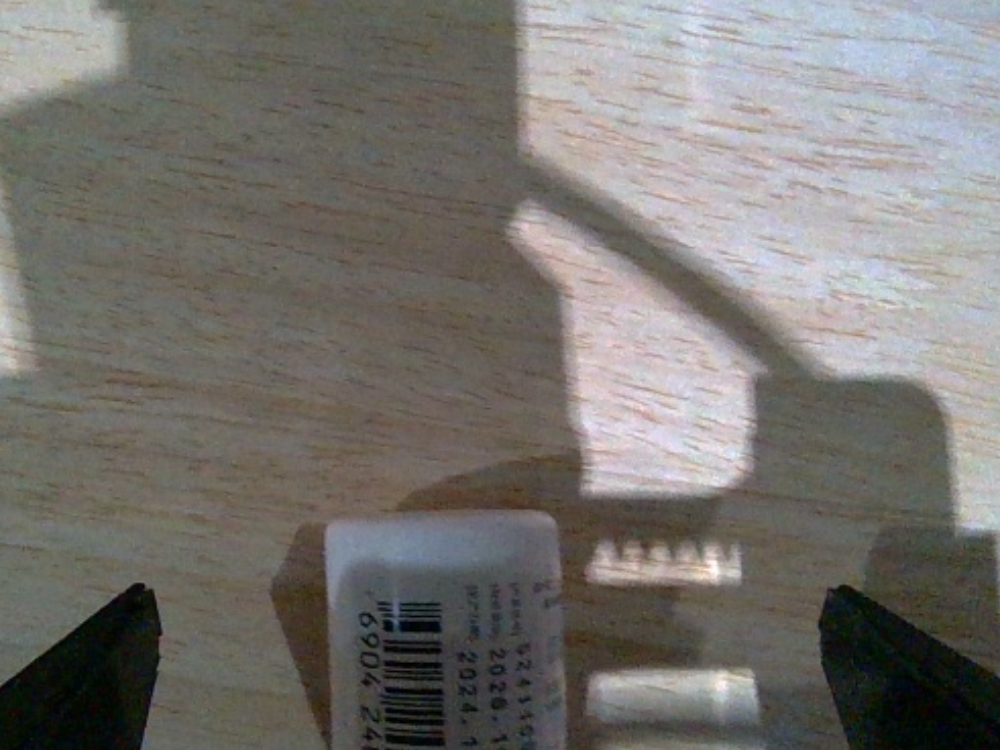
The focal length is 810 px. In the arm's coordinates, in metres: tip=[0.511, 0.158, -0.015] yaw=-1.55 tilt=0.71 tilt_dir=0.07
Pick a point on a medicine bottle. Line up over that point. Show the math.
Medicine bottle: pixel (442, 702)
Where the gripper would land: (481, 617)
Offset right in the image ≈ -0.005 m
Offset up in the image ≈ -0.009 m
Image right, in the arm's axes = (cos(yaw), sin(yaw)) = (cos(-1.55), sin(-1.55)) = (0.021, -1.000)
Image up, in the arm's axes = (-sin(yaw), cos(yaw)) = (1.000, 0.021)
Move = offset right × image right + offset up × image up = -0.005 × (0.021, -1.000) + (-0.009) × (1.000, 0.021) = (-0.009, 0.005) m
Target = tip + move = (0.511, 0.158) + (-0.009, 0.005) = (0.502, 0.163) m
Length of the move = √((-0.009)² + 0.005²) = 0.010 m
Lined up before moving (within 0.02 m)? 0.010 < 0.02, so yes
